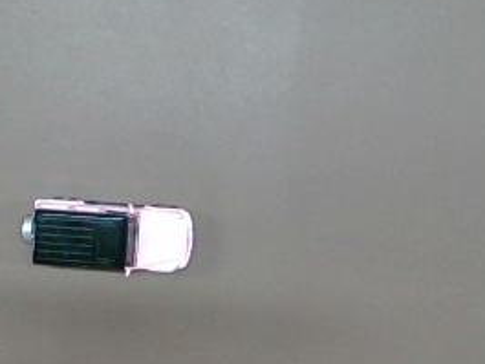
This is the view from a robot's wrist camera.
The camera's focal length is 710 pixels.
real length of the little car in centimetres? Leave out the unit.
13.3
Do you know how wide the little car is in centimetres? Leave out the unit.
5.0
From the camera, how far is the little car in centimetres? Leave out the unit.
53.5
